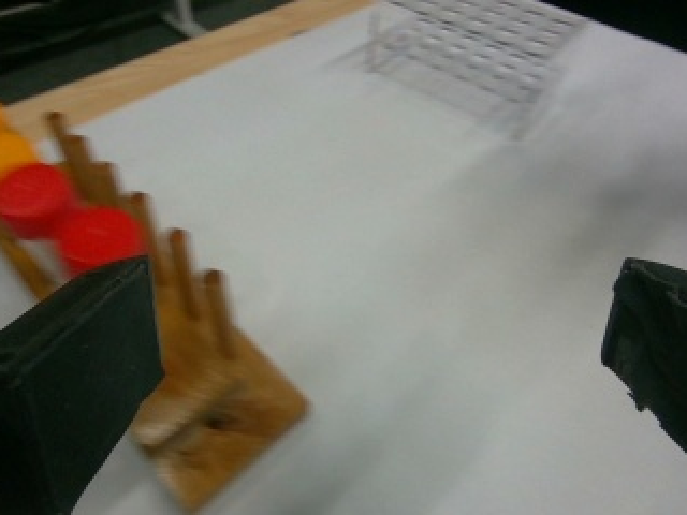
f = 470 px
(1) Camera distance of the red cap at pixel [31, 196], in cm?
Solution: 13
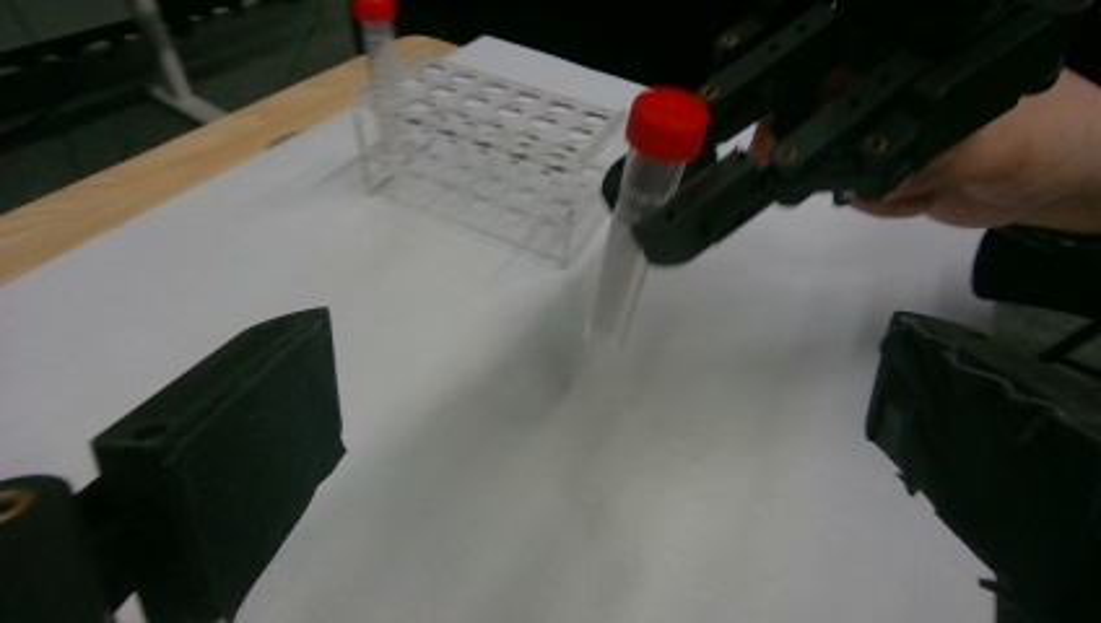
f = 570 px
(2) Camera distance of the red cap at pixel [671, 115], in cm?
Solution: 15
